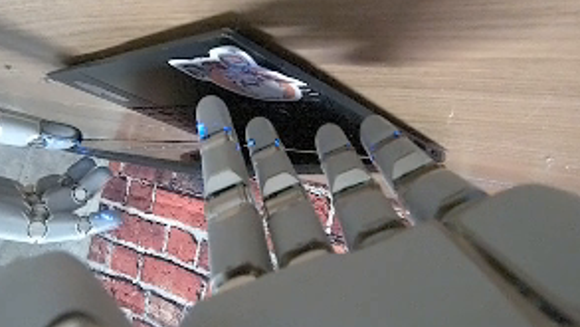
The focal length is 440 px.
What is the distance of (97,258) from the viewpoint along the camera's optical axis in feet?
3.486

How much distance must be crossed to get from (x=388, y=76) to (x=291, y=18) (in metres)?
0.064

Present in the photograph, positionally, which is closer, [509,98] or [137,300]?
[509,98]

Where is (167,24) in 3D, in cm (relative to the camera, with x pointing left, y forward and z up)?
(6.8, 23.2, 7.0)

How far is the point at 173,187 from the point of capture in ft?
3.208

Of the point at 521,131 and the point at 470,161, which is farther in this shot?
the point at 470,161

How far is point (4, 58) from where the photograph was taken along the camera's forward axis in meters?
0.427

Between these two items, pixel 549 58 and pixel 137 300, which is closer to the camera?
pixel 549 58

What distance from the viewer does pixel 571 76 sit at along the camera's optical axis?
18.3 centimetres

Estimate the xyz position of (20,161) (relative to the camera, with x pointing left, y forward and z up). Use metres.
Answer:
(0.629, 0.971, 0.005)

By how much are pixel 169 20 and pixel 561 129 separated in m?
0.211

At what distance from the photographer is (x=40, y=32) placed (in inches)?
12.12

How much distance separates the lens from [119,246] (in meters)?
1.033

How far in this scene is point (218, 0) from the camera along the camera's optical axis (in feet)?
0.620

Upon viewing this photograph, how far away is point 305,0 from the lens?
17.2 centimetres

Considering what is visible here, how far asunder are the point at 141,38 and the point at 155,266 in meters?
0.797

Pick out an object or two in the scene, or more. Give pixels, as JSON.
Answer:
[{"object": "laptop", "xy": [218, 76]}]

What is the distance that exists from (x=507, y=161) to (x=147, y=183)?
843 mm
